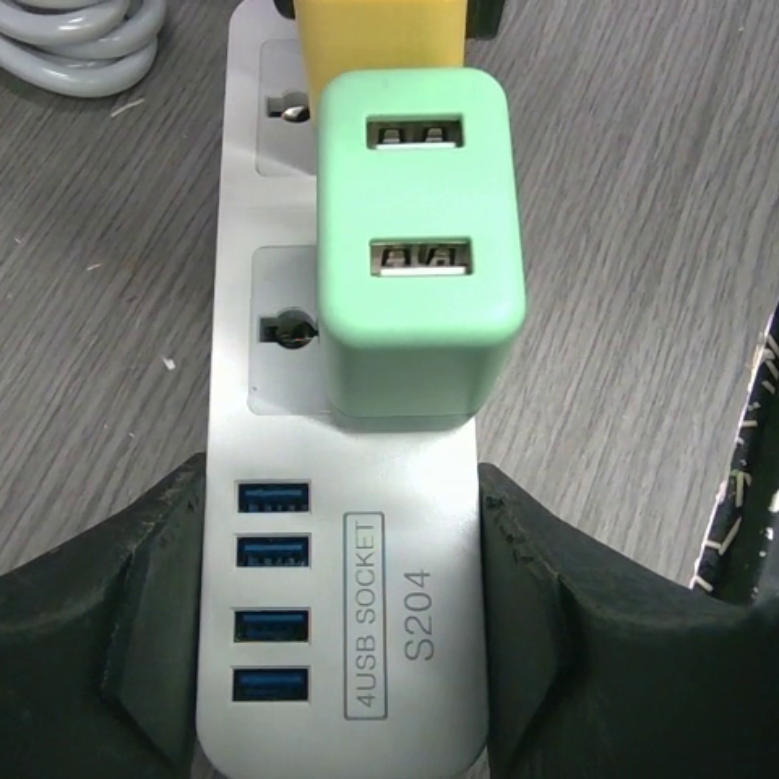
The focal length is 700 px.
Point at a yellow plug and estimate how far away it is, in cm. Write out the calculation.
Pixel: (361, 33)
Edge pixels: (302, 55), (463, 55)
Size in pixels = 463 − 302 = 161 px
Actual size ≈ 2.5 cm
Distance from the camera = focal length × actual size ÷ size in pixels = 700 × 2.5 ÷ 161 = 10.9 cm
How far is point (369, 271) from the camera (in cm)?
8.5
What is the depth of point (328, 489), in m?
0.121
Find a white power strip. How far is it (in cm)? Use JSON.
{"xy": [370, 688], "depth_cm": 11.4}
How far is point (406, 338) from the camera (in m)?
0.084
